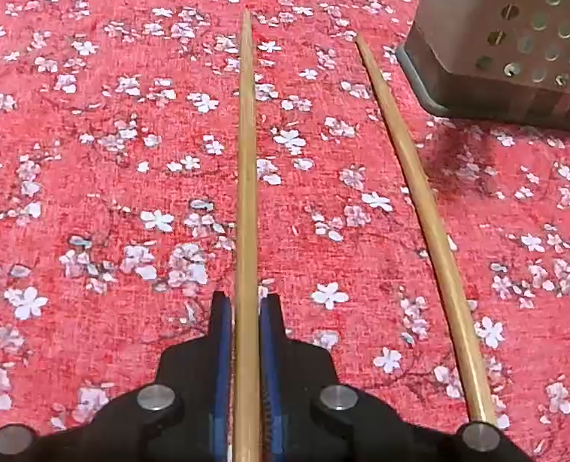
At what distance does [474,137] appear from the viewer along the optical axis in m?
0.202

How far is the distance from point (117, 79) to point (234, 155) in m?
0.067

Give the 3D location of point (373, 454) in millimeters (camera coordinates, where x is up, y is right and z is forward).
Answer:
(-37, 15, 69)

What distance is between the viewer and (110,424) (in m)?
0.070

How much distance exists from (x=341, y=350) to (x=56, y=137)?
126 millimetres

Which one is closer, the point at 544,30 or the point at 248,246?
the point at 248,246

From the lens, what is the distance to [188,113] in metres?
0.176

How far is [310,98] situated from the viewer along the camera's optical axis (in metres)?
0.194

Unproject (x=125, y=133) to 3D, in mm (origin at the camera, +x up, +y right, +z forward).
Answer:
(36, -60, 163)

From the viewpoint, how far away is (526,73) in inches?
7.44

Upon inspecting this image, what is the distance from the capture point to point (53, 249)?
13.0 centimetres

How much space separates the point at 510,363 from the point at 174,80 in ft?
0.559

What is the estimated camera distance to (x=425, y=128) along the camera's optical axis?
0.647ft

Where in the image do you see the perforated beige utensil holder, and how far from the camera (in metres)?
[562, 7], 0.157 metres

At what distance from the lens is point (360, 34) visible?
0.231 metres

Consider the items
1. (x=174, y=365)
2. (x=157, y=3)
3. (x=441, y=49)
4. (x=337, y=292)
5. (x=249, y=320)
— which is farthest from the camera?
(x=157, y=3)
